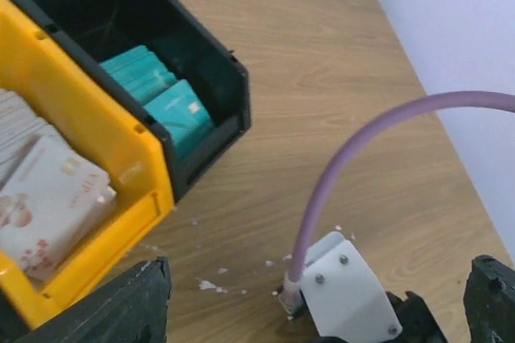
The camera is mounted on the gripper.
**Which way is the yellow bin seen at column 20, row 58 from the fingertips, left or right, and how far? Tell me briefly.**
20 cm left to line up with the yellow bin seen at column 20, row 58.

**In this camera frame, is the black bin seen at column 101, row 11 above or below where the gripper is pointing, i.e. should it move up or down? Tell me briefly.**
I'd say up.

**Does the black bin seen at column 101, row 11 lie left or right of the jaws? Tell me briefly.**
Left, I think.

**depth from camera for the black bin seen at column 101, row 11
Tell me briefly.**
Estimated at 37 cm.

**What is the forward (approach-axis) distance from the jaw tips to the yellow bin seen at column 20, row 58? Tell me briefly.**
Close to 21 cm.

